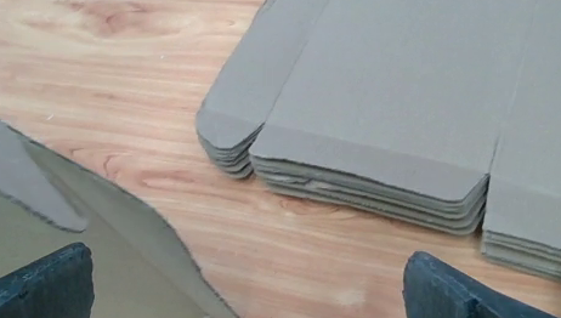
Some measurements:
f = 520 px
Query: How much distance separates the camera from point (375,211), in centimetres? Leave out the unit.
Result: 37.3
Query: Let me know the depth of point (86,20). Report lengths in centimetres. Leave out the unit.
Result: 58.8
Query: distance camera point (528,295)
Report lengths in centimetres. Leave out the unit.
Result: 33.9
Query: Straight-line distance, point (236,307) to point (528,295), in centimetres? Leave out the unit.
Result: 19.7
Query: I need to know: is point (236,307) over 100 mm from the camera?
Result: yes
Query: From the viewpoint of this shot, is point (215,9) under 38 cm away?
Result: no
